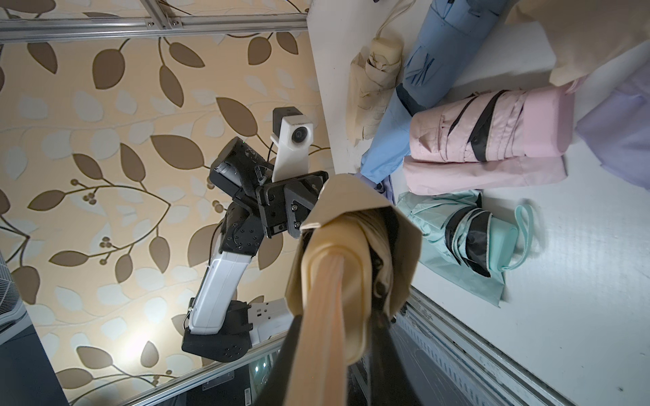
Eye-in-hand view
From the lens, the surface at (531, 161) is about two hundred fifteen millimetres away.
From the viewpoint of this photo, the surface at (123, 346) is seven hundred thirty-one millimetres away.
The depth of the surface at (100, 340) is seven hundred nine millimetres.
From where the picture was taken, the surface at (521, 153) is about two hundred twelve millimetres away.
